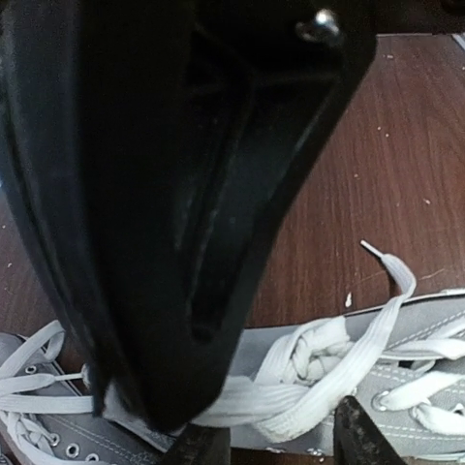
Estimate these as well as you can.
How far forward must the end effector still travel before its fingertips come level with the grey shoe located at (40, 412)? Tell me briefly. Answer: Close to 1.4 cm.
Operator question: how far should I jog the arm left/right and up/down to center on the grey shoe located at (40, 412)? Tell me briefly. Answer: Slide 12.9 cm to the left and 4.9 cm down.
